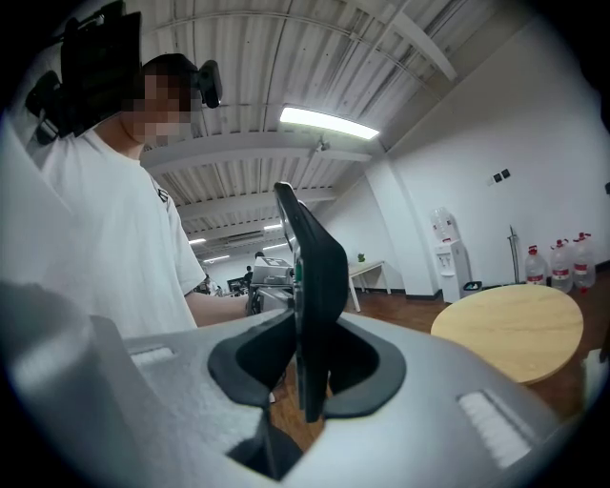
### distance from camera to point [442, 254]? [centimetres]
135.6

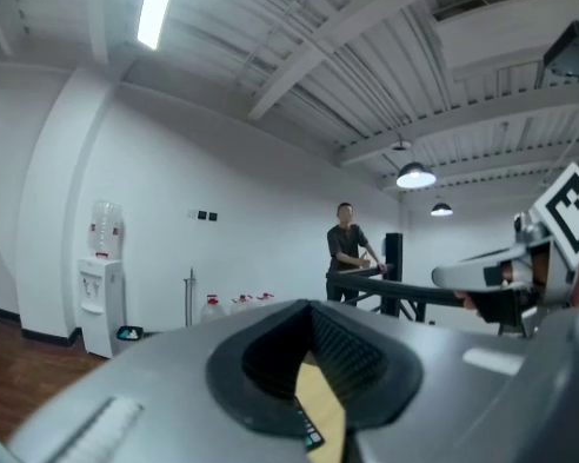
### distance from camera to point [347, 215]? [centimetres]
162.1

